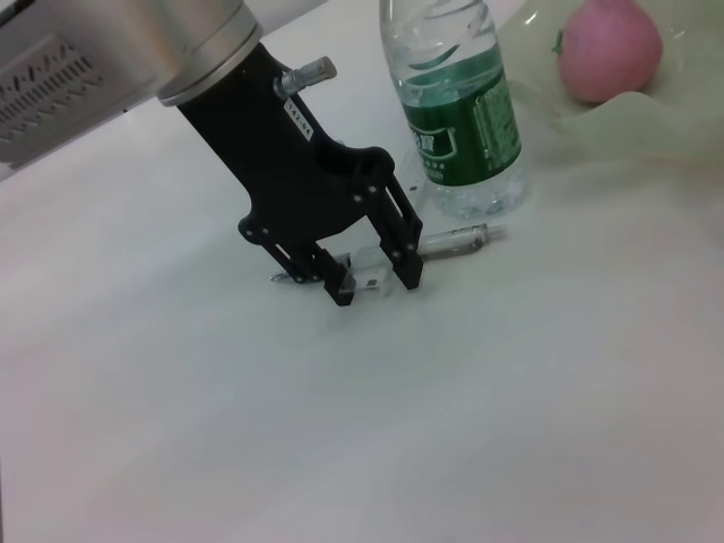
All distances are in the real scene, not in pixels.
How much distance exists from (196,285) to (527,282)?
0.230 metres

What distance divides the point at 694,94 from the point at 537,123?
0.097 meters

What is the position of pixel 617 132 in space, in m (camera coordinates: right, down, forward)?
(0.135, -0.077, 0.378)

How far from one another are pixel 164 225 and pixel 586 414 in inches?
14.88

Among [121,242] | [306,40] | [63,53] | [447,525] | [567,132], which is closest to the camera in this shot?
[63,53]

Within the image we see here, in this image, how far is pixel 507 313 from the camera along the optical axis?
35.3 centimetres

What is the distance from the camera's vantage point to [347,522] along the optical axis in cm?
29.5

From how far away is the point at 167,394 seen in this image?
0.397 metres

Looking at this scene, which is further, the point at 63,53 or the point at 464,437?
the point at 464,437

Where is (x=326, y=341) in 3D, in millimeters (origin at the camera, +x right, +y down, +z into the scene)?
(-25, 38, 384)

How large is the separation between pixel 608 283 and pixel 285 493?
0.615 ft

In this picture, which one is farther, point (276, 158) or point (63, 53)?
point (276, 158)

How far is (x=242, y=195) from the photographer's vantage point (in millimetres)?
546

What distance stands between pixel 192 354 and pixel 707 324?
0.281 m

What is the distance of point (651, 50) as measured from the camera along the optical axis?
42.9 centimetres

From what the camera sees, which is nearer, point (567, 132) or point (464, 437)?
point (464, 437)

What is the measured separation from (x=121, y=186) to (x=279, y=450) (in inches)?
15.49

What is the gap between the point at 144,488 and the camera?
0.349 meters

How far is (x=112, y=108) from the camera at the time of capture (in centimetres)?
24.9

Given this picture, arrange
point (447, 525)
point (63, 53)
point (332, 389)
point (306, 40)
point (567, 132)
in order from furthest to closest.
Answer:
point (306, 40) → point (567, 132) → point (332, 389) → point (447, 525) → point (63, 53)

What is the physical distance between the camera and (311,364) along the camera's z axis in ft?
1.227

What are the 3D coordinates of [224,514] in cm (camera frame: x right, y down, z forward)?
(-6.7, 11.2, 32.0)

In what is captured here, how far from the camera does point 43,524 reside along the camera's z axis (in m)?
0.354
